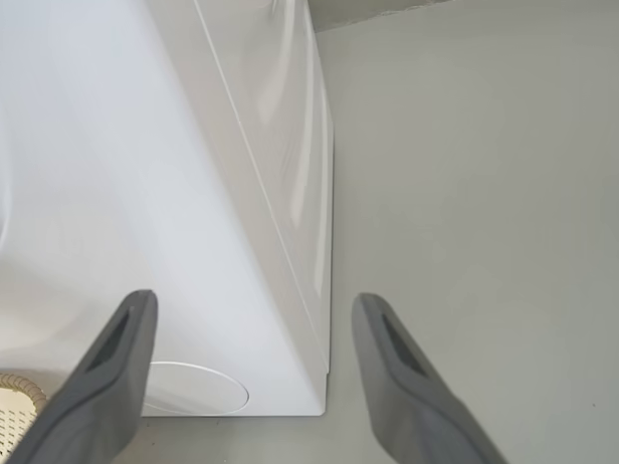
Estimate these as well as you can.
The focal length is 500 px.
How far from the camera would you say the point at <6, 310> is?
roughly 0.313 metres

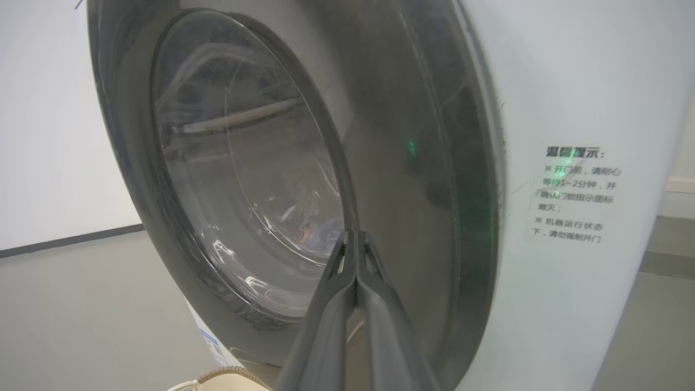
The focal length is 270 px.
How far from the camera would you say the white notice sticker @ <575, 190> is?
roughly 0.107 metres

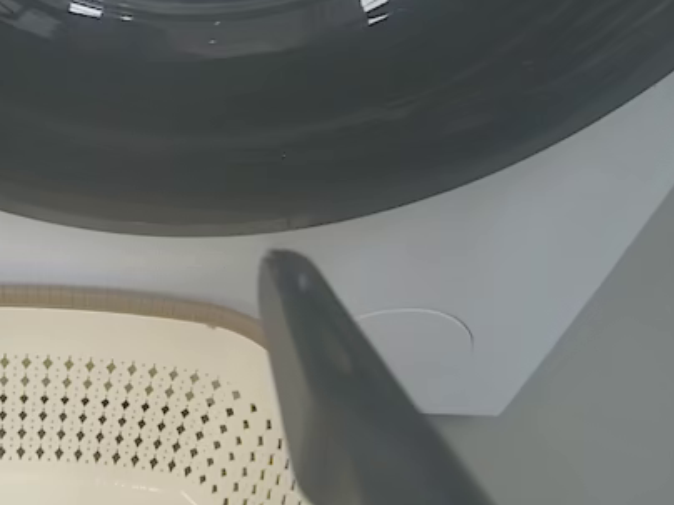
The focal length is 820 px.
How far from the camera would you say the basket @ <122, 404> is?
roughly 0.481 metres

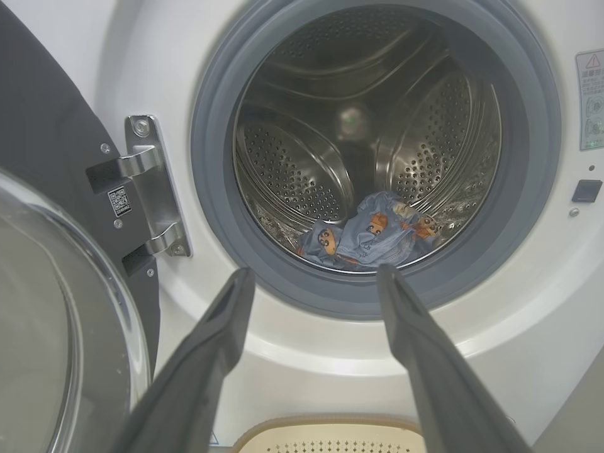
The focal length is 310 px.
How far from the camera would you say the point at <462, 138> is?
roughly 0.567 metres

